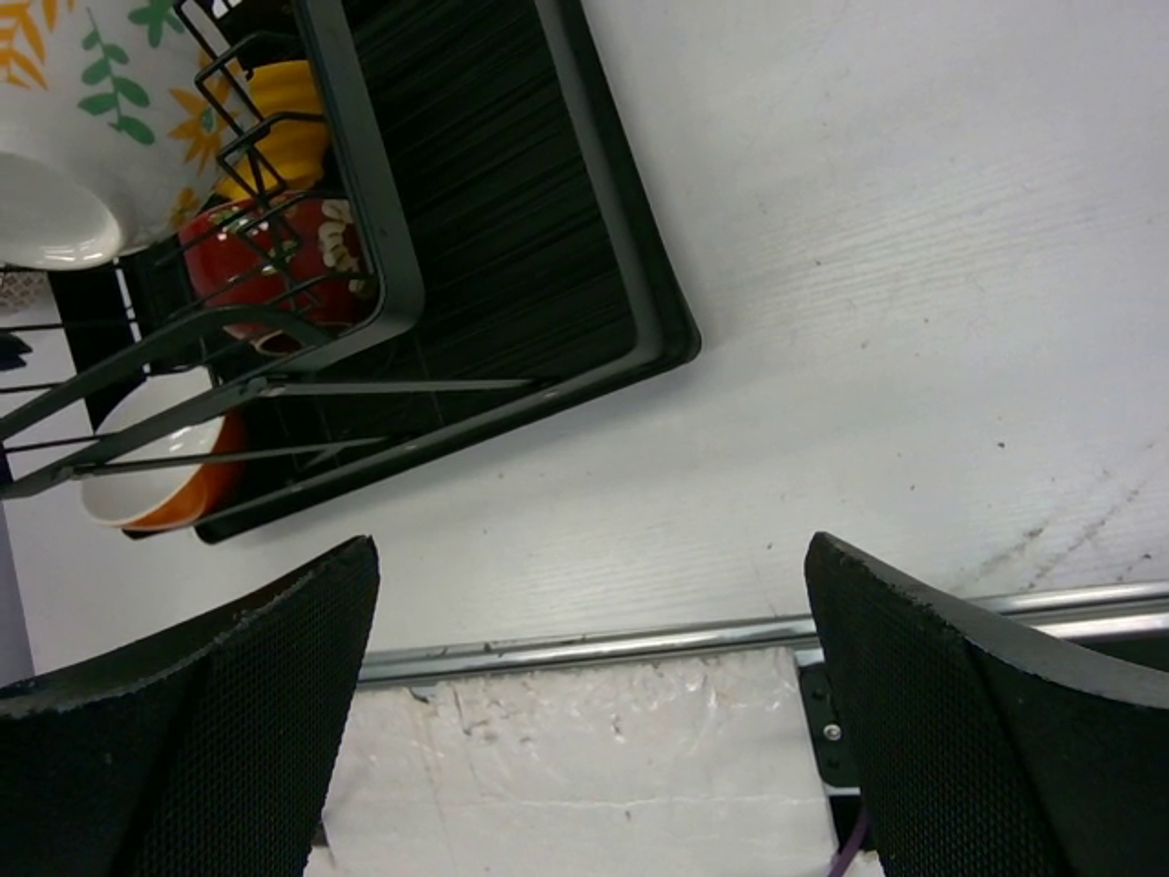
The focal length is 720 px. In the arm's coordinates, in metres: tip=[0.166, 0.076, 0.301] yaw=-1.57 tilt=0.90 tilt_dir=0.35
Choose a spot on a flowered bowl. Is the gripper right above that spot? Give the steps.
Flowered bowl: pixel (112, 137)
Where the gripper would land: (797, 455)
Error right in the picture ~ -0.140 m
Error up in the picture ~ 0.102 m
Picture right, in the arm's axes = (cos(yaw), sin(yaw)) = (cos(-1.57), sin(-1.57)) = (0.001, -1.000)
Picture up, in the arm's axes = (-sin(yaw), cos(yaw)) = (1.000, 0.001)
Move = error right * picture right + error up * picture up = -0.140 * (0.001, -1.000) + 0.102 * (1.000, 0.001) = (0.102, 0.140) m
New position = tip + move = (0.166, 0.076) + (0.102, 0.140) = (0.268, 0.216) m
Distance to move = sqrt(0.102**2 + 0.140**2) = 0.173 m
Lined up (within 0.02 m)? 0.173 >= 0.02, so no
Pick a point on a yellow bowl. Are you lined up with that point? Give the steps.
Yellow bowl: pixel (294, 145)
Where the gripper would land: (797, 455)
Error right in the picture ~ -0.270 m
Error up in the picture ~ 0.181 m
Picture right, in the arm's axes = (cos(yaw), sin(yaw)) = (cos(-1.57), sin(-1.57)) = (0.001, -1.000)
Picture up, in the arm's axes = (-sin(yaw), cos(yaw)) = (1.000, 0.001)
Move = error right * picture right + error up * picture up = -0.270 * (0.001, -1.000) + 0.181 * (1.000, 0.001) = (0.181, 0.270) m
New position = tip + move = (0.166, 0.076) + (0.181, 0.270) = (0.347, 0.346) m
Distance to move = sqrt(0.181**2 + 0.270**2) = 0.325 m
Lined up (within 0.02 m)? 0.325 >= 0.02, so no
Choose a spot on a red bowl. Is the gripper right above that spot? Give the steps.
Red bowl: pixel (315, 232)
Where the gripper would land: (797, 455)
Error right in the picture ~ -0.230 m
Error up in the picture ~ 0.121 m
Picture right, in the arm's axes = (cos(yaw), sin(yaw)) = (cos(-1.57), sin(-1.57)) = (0.001, -1.000)
Picture up, in the arm's axes = (-sin(yaw), cos(yaw)) = (1.000, 0.001)
Move = error right * picture right + error up * picture up = -0.230 * (0.001, -1.000) + 0.121 * (1.000, 0.001) = (0.121, 0.230) m
New position = tip + move = (0.166, 0.076) + (0.121, 0.230) = (0.287, 0.306) m
Distance to move = sqrt(0.121**2 + 0.230**2) = 0.260 m
Lined up (within 0.02 m)? 0.260 >= 0.02, so no
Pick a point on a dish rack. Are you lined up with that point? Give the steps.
Dish rack: pixel (517, 265)
Where the gripper would land: (797, 455)
Error right in the picture ~ -0.165 m
Error up in the picture ~ 0.116 m
Picture right, in the arm's axes = (cos(yaw), sin(yaw)) = (cos(-1.57), sin(-1.57)) = (0.001, -1.000)
Picture up, in the arm's axes = (-sin(yaw), cos(yaw)) = (1.000, 0.001)
Move = error right * picture right + error up * picture up = -0.165 * (0.001, -1.000) + 0.116 * (1.000, 0.001) = (0.116, 0.165) m
New position = tip + move = (0.166, 0.076) + (0.116, 0.165) = (0.282, 0.241) m
Distance to move = sqrt(0.116**2 + 0.165**2) = 0.202 m
Lined up (within 0.02 m)? 0.202 >= 0.02, so no
